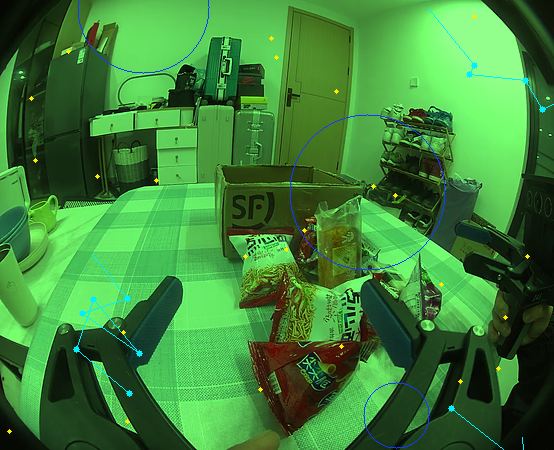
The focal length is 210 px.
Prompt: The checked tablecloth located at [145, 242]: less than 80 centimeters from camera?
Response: yes

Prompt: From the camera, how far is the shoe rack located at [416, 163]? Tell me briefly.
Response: Roughly 226.3 centimeters.

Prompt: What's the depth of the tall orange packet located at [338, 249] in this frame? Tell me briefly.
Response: Estimated at 24.1 centimeters.

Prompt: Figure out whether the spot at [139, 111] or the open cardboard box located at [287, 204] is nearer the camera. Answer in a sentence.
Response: The open cardboard box located at [287, 204] is nearer the lens.

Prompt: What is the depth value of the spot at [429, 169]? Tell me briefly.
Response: Close to 202.4 centimeters.

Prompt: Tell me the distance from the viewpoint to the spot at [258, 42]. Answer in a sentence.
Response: That's 224.2 centimeters.

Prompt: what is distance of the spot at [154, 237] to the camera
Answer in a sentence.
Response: I'd estimate 38.9 centimeters.

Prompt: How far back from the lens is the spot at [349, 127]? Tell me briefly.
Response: Estimated at 347.6 centimeters.

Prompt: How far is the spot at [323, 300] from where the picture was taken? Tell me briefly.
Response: 19.9 centimeters or so.

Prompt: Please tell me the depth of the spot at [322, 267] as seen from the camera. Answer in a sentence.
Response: The depth is 25.1 centimeters.

